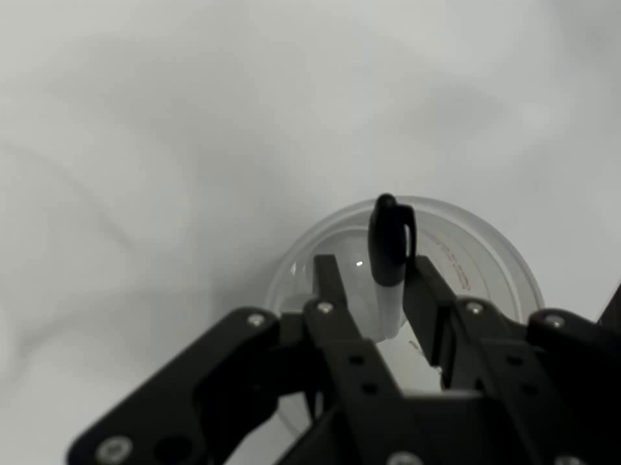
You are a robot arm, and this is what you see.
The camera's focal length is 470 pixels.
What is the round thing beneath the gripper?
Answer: A clear, round container
Estimate the distance that separates point (480, 192) and the black marker at (389, 248). Answer in a sentence.
Answer: The distance separating point (480, 192) and the black marker at (389, 248) is roughly 134 mm.
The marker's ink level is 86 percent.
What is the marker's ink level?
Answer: 86 percent
Depth estimate for point (236, 209), please. Tell me briefly.
Answer: The z-distance from the camera to point (236, 209) is 260 mm.
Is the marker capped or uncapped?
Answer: The marker has its black cap on.
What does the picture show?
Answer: A black robotic gripper is at a marker with a black cap, above a round, clear container on a white surface.
Point (480, 192): more than 400 mm from the lens or not? Write 1 for yes and 0 for no.
Answer: 0
Tell me if the black marker at (389, 248) is nearer to the camera than 90 mm. Write 1 for yes and 0 for no.
Answer: 0
